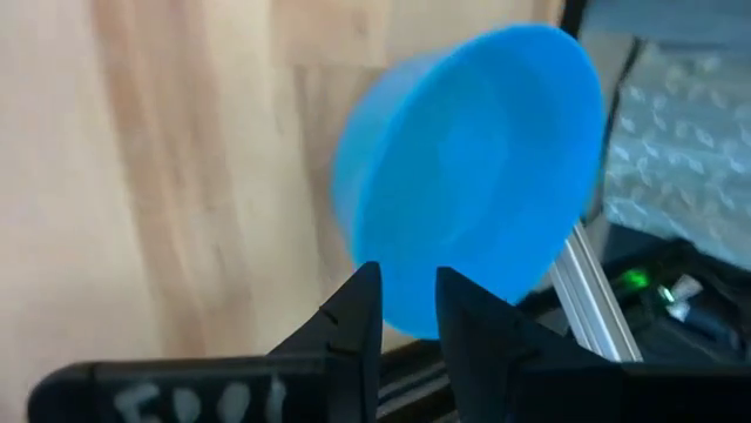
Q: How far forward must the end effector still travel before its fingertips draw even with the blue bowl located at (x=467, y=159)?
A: Measured along the approach axis, the fingertips are short of the blue bowl located at (x=467, y=159) by 0.09 metres.
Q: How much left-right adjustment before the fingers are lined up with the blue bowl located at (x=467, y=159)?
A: In the left-right direction, the blue bowl located at (x=467, y=159) is displaced from the claw by 0.03 metres right.
